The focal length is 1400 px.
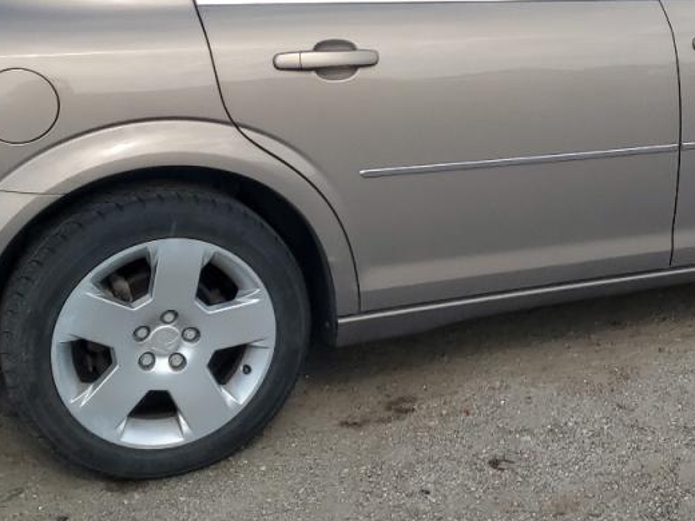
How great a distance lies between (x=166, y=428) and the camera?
350 centimetres

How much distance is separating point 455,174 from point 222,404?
81 cm

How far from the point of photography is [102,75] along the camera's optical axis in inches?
128

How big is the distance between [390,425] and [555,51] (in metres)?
1.10

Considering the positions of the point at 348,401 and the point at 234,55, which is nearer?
the point at 234,55

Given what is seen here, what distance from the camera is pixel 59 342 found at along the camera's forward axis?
11.0 ft

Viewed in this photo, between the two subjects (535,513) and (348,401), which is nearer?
(535,513)

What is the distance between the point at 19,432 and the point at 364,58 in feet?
4.51

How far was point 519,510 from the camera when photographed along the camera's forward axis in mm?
3347

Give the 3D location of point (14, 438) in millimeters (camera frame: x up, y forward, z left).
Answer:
(-462, 3818, 869)

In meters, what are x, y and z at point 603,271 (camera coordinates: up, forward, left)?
(-0.03, 3.85, -0.71)

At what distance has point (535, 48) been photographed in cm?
357

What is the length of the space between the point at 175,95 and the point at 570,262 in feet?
3.90

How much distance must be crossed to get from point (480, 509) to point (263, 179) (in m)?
0.94

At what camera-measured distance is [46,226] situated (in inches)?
131

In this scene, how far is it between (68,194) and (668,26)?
1.65 metres

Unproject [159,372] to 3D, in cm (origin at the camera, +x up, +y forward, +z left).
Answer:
(-26, 344, 45)

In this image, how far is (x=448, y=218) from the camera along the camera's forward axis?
11.9ft

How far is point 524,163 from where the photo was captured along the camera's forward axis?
3615 millimetres

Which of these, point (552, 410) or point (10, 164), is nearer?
point (10, 164)

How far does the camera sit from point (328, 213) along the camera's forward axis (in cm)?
350
